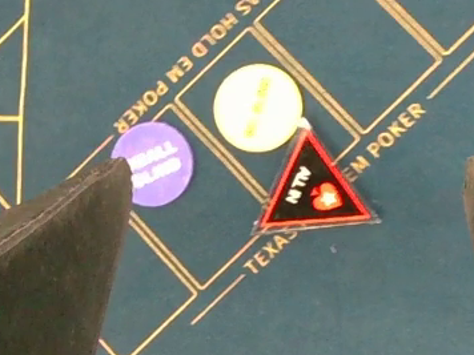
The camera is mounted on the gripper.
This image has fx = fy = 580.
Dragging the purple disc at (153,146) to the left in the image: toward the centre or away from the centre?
away from the centre
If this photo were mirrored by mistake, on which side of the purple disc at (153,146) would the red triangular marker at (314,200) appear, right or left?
left
